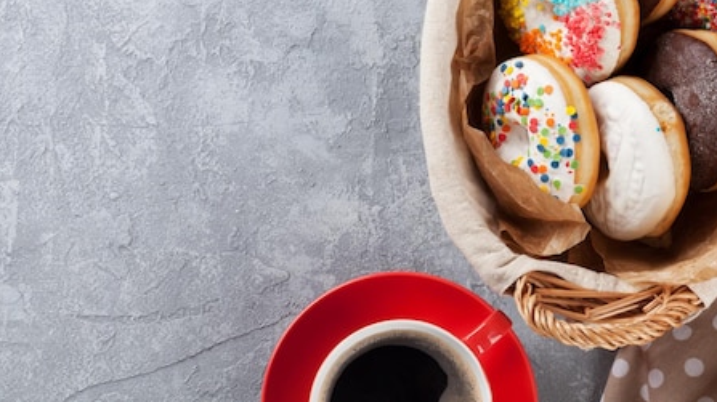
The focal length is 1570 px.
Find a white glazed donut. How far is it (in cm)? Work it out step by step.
Location: (637, 160)
Endpoints: (634, 77), (640, 237)
Size in pixels = sqrt((640 - 634)^2 + (237 - 77)^2) = 160 px
Real size ≈ 8.3 cm
Depth = focal length * real size / size in pixels = 1570 * 8.3 / 160 = 81.4 cm
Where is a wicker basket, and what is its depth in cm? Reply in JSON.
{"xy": [546, 287], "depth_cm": 81.9}
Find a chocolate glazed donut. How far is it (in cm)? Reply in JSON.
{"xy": [708, 101], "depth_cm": 81.7}
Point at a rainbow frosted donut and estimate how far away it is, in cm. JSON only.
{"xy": [570, 4], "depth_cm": 82.7}
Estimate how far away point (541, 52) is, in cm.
84.6
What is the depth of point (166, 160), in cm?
94.8
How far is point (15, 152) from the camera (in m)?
0.955
